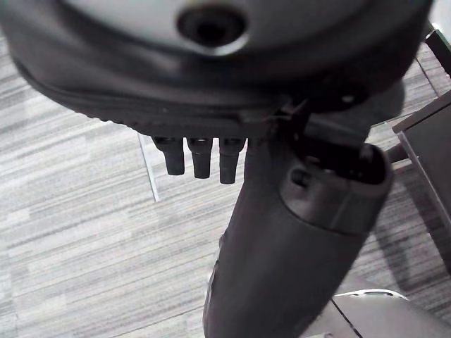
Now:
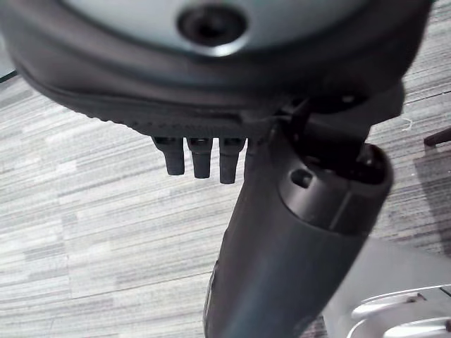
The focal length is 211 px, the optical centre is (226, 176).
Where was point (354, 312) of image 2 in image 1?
out of view
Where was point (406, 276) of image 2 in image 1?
out of view
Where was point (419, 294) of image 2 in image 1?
out of view
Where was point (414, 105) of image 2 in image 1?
out of view
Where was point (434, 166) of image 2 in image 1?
out of view
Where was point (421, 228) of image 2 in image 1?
out of view
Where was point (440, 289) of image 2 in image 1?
out of view
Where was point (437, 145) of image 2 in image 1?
out of view
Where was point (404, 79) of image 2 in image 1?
on the gripper
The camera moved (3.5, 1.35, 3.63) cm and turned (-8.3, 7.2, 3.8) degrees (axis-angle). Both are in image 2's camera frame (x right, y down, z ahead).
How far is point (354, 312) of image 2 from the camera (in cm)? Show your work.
In image 1: out of view, so can't triangulate
Estimated depth ≈ 67.0 cm
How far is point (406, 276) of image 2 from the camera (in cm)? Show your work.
In image 1: out of view, so can't triangulate
Estimated depth ≈ 71.7 cm
